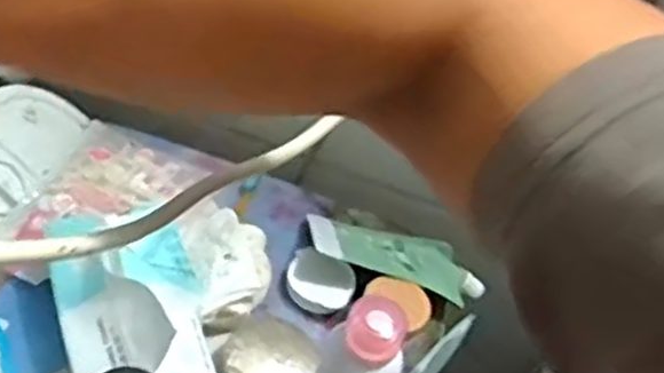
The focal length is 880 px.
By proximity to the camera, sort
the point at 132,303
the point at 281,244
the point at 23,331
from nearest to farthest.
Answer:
the point at 132,303, the point at 23,331, the point at 281,244

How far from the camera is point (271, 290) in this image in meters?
0.771

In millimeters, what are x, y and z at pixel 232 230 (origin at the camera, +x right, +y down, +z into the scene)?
(-87, 38, 770)

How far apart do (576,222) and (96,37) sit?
0.435 ft

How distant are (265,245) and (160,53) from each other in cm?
55.5

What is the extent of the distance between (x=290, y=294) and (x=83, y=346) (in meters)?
0.197

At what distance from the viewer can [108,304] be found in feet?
2.113

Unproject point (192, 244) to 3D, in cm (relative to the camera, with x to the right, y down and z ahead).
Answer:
(-11.9, 4.9, 74.4)

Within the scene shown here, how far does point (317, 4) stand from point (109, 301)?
446mm

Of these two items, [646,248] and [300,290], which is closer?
[646,248]

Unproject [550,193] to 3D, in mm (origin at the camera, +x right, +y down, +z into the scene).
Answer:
(54, 3, 240)

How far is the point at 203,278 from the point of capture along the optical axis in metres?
0.720

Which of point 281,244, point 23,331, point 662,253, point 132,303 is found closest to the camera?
point 662,253

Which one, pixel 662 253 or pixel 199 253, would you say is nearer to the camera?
pixel 662 253

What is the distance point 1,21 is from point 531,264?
0.502 ft

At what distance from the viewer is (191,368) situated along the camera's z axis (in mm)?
634

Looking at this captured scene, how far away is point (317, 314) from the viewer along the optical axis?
0.764m

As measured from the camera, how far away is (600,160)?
23.5 cm

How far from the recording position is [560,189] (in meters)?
0.239

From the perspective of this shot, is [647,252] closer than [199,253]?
Yes

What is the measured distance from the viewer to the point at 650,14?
0.898 ft

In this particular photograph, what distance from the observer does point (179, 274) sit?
70.7cm

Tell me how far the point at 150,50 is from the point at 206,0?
21mm
